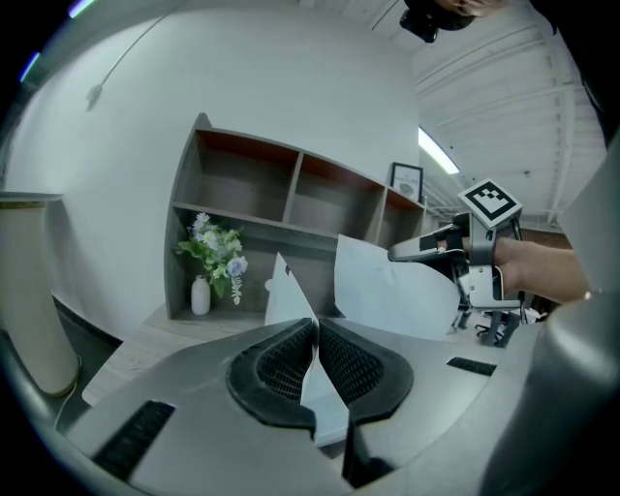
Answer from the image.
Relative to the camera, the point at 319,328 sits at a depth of 10.1 centimeters.
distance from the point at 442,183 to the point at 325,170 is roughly 384.0 centimeters
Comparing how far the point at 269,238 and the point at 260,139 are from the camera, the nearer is the point at 260,139.
